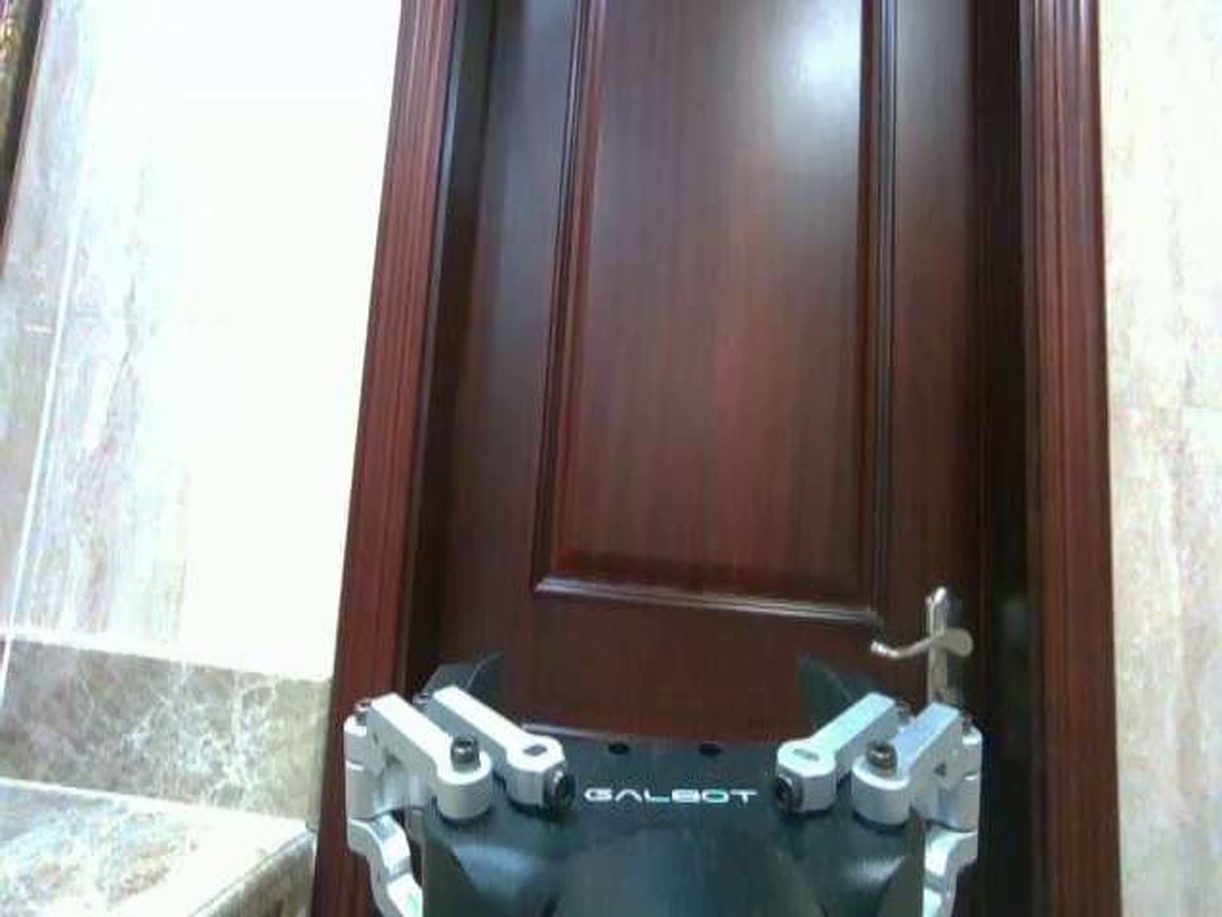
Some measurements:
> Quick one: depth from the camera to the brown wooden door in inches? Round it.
about 32 inches
